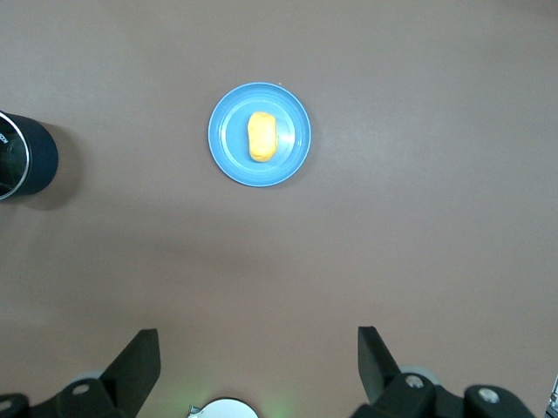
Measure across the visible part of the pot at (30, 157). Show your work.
Actual span ≈ 14.4 cm
Edge pixels: (29, 118), (29, 194)
Span in pixels = 194 − 118 = 76 px
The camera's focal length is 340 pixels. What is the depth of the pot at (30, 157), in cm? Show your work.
Distance from the camera = focal length × actual span / span in pixels = 340 × 14.4 / 76 = 64.4 cm
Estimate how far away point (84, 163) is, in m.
0.68
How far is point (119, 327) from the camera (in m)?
0.73
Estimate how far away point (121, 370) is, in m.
0.12
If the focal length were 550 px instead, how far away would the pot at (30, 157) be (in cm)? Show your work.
Distance from the camera = focal length × actual span / span in pixels = 550 × 14.4 / 76 = 104.2 cm
